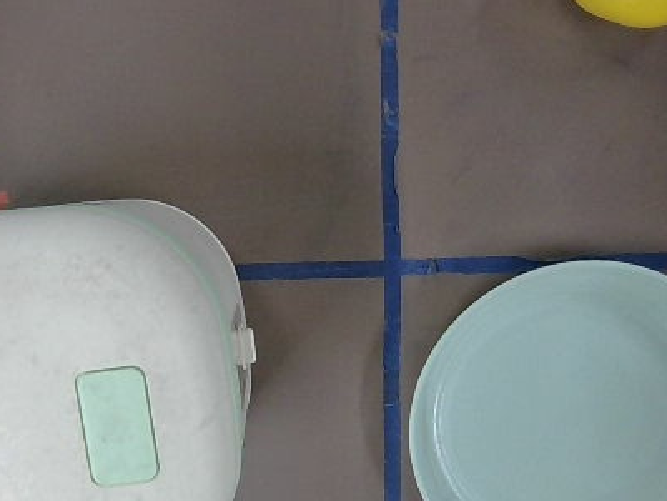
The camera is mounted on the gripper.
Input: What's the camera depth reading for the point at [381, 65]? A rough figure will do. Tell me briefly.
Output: Around 448 mm.
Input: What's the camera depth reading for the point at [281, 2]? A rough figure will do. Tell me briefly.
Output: Around 443 mm.
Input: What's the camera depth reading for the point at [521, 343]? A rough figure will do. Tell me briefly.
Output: Around 463 mm.
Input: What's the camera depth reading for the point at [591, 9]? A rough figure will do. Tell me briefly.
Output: Around 428 mm.
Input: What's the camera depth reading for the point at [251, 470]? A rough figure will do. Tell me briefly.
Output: Around 475 mm.
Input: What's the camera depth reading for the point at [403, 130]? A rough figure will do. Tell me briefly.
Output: Around 453 mm.
